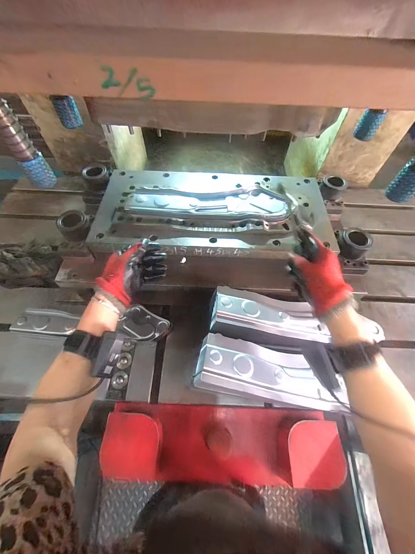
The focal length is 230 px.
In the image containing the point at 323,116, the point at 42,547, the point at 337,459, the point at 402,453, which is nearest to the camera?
the point at 42,547

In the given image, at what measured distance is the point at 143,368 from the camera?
623mm

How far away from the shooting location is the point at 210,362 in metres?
0.451

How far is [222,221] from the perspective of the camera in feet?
1.909

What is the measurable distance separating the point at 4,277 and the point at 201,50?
0.844m

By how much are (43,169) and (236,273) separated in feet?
1.600

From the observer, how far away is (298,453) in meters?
0.495

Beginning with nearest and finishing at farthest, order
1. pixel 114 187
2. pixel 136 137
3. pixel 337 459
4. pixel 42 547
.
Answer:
pixel 42 547 → pixel 337 459 → pixel 114 187 → pixel 136 137

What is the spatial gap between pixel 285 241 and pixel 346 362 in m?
0.325

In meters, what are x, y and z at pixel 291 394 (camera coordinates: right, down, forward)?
(0.165, 0.230, 0.446)

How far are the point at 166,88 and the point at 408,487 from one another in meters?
0.518

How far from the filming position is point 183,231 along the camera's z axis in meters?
0.574

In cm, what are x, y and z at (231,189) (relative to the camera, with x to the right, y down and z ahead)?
(7.1, -25.4, 65.9)

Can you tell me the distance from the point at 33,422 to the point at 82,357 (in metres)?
0.095

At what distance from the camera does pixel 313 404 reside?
17.12 inches

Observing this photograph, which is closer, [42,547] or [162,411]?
[42,547]

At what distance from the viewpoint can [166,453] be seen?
0.519m

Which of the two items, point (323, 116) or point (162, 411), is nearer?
point (323, 116)

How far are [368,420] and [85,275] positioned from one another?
0.650 meters

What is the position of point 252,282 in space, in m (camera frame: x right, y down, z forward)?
(0.127, 0.015, 0.639)

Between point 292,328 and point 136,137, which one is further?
point 136,137

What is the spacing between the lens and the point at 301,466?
0.484 meters

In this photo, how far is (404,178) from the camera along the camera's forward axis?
1.367 feet
